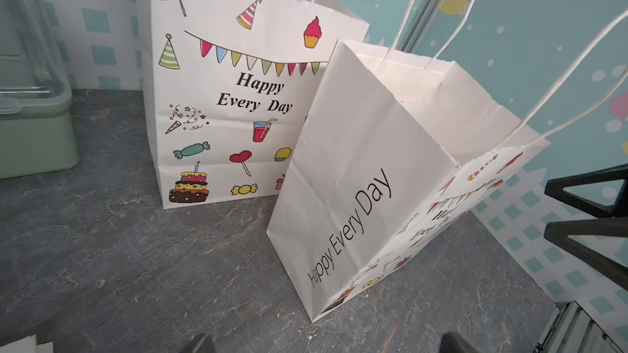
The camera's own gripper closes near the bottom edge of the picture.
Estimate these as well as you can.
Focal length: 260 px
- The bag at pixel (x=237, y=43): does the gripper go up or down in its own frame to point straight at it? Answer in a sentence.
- In gripper coordinates, pointing straight at the bag at pixel (x=237, y=43) requires the gripper to move up.
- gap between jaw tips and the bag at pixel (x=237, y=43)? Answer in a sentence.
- From the end effector fingertips to the bag at pixel (x=237, y=43) it is 25.4 cm.
